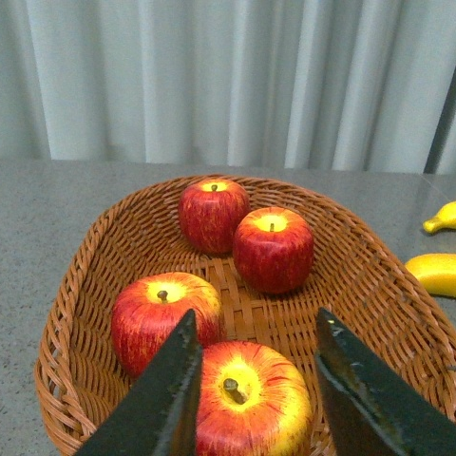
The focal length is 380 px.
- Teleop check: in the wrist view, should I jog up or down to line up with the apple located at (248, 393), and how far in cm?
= down by 8.1
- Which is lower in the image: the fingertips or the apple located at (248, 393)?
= the apple located at (248, 393)
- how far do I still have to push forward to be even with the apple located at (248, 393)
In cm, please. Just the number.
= 3.6
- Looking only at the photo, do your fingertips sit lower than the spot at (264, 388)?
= no
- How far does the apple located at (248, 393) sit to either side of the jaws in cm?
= right by 0.7
